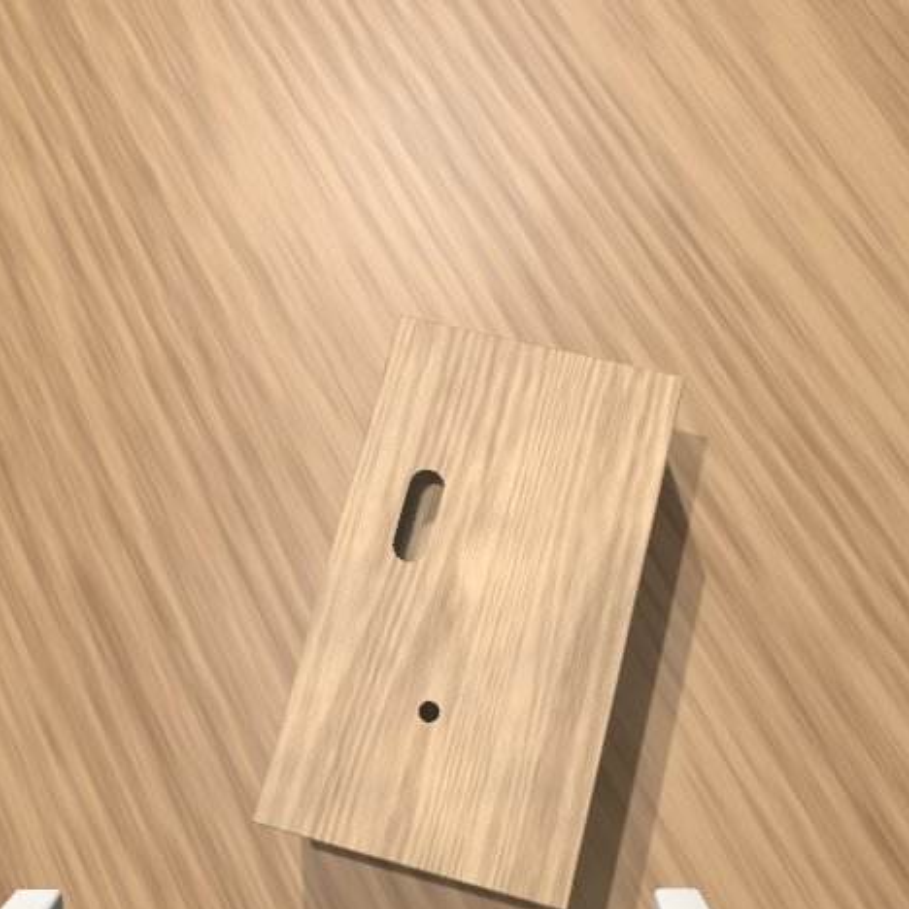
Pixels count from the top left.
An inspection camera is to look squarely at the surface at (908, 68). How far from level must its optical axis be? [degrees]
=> 90
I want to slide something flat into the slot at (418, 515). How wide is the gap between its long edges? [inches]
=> 0.5
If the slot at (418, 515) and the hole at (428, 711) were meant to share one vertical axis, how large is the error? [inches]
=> 2.5
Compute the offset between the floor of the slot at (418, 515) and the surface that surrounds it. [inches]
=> 0.7
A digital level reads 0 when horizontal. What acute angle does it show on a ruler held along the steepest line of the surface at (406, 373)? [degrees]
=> 0
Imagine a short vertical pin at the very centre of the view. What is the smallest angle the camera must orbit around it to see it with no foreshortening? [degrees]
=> 74
